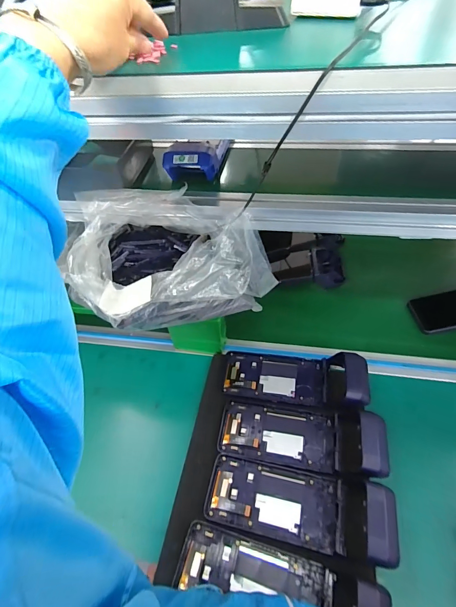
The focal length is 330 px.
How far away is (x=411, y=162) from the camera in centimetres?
69.4

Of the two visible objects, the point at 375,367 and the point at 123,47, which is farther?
the point at 375,367

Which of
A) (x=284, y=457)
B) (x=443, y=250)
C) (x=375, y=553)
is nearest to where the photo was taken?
(x=375, y=553)

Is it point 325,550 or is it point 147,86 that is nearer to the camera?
point 147,86

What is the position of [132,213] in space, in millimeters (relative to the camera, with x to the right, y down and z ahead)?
(-146, -138, 503)

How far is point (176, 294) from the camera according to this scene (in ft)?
1.43

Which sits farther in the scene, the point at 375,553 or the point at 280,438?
the point at 280,438

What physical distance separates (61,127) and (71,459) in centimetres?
22.6

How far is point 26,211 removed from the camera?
0.681 ft

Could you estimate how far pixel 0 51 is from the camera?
7.75 inches

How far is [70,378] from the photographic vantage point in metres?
0.23

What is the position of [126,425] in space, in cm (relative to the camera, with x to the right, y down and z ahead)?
(-17.6, 21.2, 56.9)

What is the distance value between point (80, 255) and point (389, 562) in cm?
53.7

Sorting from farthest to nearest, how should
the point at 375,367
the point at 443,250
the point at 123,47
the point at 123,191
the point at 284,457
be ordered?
1. the point at 443,250
2. the point at 375,367
3. the point at 123,191
4. the point at 284,457
5. the point at 123,47

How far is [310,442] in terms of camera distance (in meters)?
0.47

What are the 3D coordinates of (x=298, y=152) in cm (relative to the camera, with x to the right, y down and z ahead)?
(16.3, -35.0, 75.9)

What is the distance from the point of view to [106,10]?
0.25 metres

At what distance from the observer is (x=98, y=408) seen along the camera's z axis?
0.57 metres

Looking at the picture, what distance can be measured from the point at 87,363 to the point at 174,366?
15.3cm

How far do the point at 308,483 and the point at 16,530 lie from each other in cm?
36.7

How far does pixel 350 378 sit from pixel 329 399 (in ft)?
0.16

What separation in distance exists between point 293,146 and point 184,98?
369mm

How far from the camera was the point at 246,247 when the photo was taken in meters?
0.48
